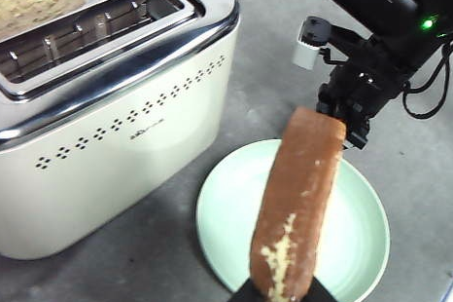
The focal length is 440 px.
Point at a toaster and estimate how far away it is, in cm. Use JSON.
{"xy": [90, 105], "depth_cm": 28.1}
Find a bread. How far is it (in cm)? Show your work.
Position in the image: (287, 233)
Edges: (259, 211), (321, 225)
Size in pixels = sqrt((321 - 259)^2 + (225 - 211)^2) = 64 px
Actual size: about 1.5 cm
Distance = focal length * actual size / size in pixels = 440 * 1.5 / 64 = 10.3 cm
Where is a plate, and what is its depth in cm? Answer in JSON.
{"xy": [354, 247], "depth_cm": 47.8}
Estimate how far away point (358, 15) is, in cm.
39.2
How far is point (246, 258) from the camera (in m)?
0.434
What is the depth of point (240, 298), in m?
0.101
